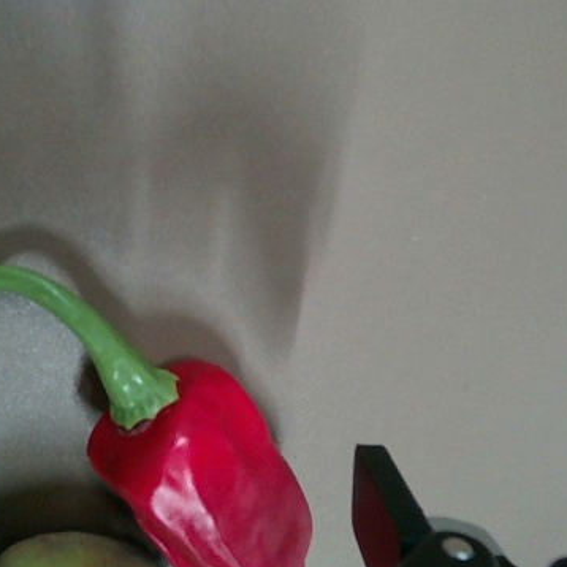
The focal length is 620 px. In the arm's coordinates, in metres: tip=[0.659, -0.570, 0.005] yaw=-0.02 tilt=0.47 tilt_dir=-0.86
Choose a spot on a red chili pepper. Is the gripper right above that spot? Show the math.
Red chili pepper: pixel (181, 445)
Spot straight below the gripper: (173, 479)
Error right in the picture: about -0.003 m
Error up in the picture: about 0.030 m
Picture right, in the arm's axes = (cos(yaw), sin(yaw)) = (cos(-0.02), sin(-0.02)) = (1.000, -0.020)
Picture up, in the arm's axes = (-sin(yaw), cos(yaw)) = (0.020, 1.000)
Move = error right * picture right + error up * picture up = -0.003 * (1.000, -0.020) + 0.030 * (0.020, 1.000) = (-0.002, 0.030) m
Goal = tip + move = (0.659, -0.570) + (-0.002, 0.030) = (0.657, -0.540) m
Distance to move = sqrt((-0.002)^2 + 0.030^2) = 0.030 m
Lined up (within 0.02 m)? 0.030 >= 0.02, so no
